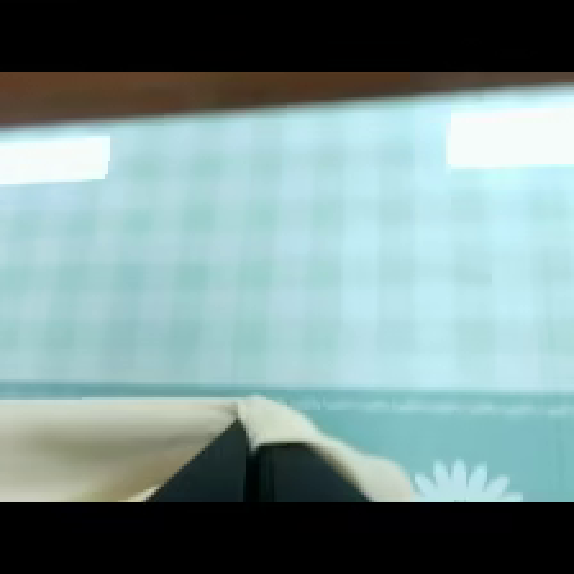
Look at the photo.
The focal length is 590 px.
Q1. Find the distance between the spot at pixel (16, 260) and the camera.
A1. 74.7cm

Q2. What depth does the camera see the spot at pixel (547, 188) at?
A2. 64.4cm

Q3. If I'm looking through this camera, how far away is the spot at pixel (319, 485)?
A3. 13.9cm

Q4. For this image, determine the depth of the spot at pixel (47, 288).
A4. 72.5cm

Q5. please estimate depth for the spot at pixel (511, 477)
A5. 55.5cm

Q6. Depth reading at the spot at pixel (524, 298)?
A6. 61.1cm

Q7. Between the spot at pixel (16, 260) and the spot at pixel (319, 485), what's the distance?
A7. 69.2cm

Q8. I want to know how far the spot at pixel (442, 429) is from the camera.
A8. 58.3cm

